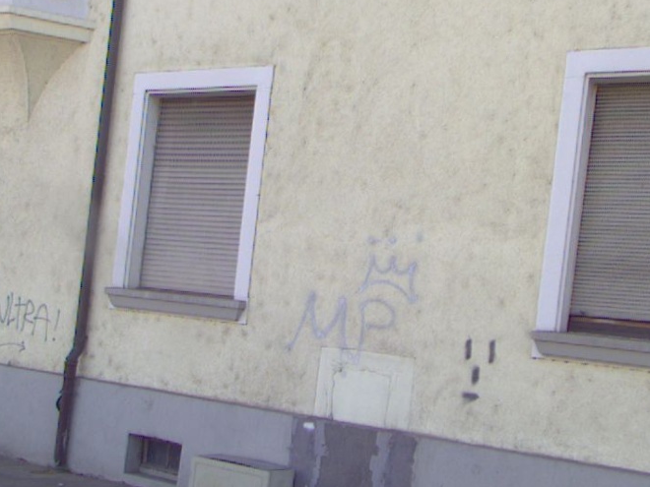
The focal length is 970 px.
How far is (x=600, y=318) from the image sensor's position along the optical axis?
6.82 metres

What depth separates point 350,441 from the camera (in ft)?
24.2

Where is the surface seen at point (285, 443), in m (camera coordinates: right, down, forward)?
(-0.32, 1.54, 7.69)

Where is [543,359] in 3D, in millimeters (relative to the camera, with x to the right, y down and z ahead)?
(1534, 789, 6812)

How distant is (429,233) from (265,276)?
1494 mm

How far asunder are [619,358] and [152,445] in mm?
4320

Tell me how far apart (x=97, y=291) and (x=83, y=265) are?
12.5 inches

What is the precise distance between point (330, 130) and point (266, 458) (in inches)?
103

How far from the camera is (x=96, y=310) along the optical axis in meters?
8.98

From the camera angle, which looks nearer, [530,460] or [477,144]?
[530,460]

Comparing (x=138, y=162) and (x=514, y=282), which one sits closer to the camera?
(x=514, y=282)

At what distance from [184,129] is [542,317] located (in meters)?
3.80

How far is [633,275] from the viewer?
674 cm

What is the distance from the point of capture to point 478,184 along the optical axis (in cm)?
722

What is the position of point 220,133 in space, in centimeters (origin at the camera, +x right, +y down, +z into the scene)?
(-93, -92, 871)

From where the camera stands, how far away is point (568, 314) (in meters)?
6.90

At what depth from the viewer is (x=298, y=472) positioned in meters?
7.56

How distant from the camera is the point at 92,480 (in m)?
8.44

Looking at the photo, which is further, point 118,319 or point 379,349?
point 118,319

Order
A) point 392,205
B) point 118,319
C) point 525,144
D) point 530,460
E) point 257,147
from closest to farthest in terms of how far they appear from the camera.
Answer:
point 530,460
point 525,144
point 392,205
point 257,147
point 118,319

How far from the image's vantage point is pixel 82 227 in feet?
30.2

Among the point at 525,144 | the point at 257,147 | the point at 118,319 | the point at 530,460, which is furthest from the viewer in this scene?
the point at 118,319

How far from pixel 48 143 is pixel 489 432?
5.20 metres
